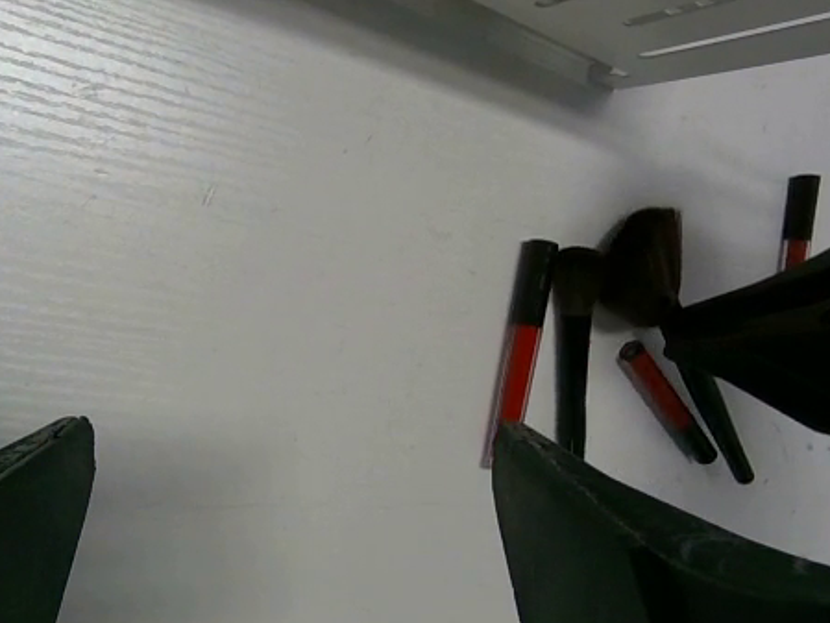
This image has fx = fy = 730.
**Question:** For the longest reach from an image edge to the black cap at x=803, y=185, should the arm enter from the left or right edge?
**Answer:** Left.

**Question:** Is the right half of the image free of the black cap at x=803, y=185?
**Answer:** No.

